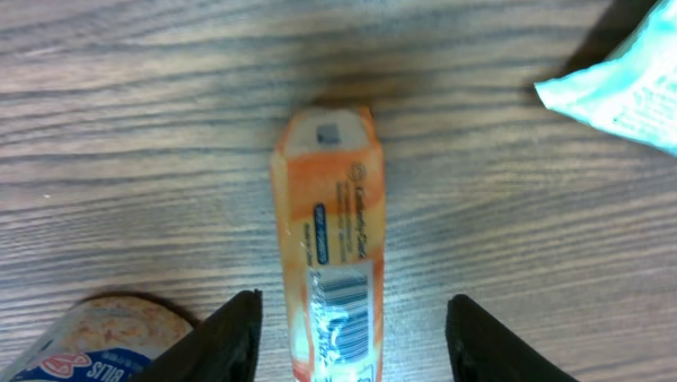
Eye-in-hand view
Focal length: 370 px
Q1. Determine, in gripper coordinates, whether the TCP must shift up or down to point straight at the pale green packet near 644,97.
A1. up

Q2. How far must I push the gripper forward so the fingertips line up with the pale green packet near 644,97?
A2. approximately 30 millimeters

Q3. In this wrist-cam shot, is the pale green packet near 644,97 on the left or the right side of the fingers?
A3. right

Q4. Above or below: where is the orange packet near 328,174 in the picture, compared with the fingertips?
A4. above

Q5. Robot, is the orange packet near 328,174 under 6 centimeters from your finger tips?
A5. yes

